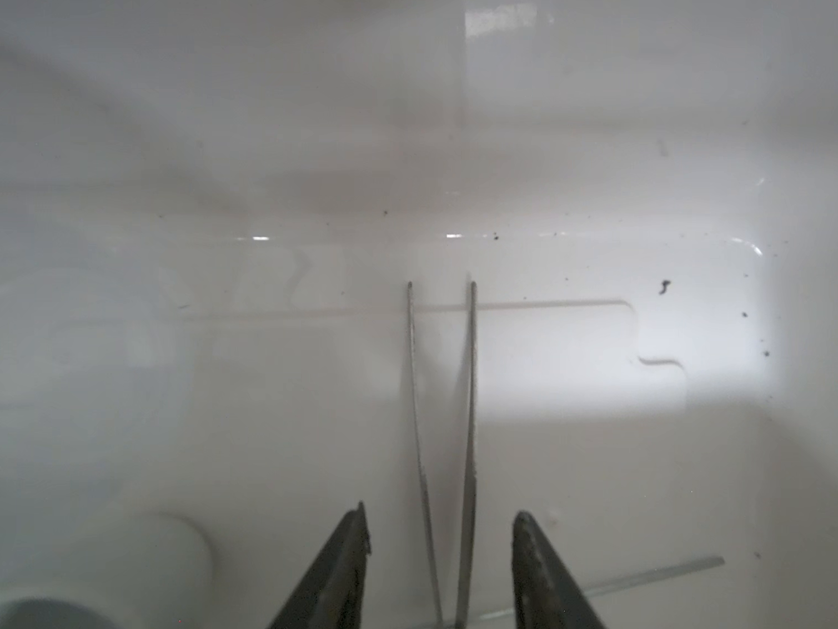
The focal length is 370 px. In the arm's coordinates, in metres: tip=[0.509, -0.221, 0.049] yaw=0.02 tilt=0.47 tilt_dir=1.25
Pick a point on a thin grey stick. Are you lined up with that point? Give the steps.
Thin grey stick: pixel (425, 501)
Going straight down, the gripper lands at: (423, 492)
Offset right in the image ~ 0.001 m
Offset up in the image ~ -0.003 m
Image right, in the arm's axes = (cos(yaw), sin(yaw)) = (cos(0.02), sin(0.02)) = (1.000, 0.020)
Image up, in the arm's axes = (-sin(yaw), cos(yaw)) = (-0.020, 1.000)
Move = offset right * image right + offset up * image up = 0.001 * (1.000, 0.020) + (-0.003) * (-0.020, 1.000) = (0.001, -0.003) m
Target = tip + move = (0.509, -0.221) + (0.001, -0.003) = (0.510, -0.224) m
Length of the move = sqrt(0.001**2 + (-0.003)**2) = 0.003 m
Lined up (within 0.02 m)? 0.003 < 0.02, so yes
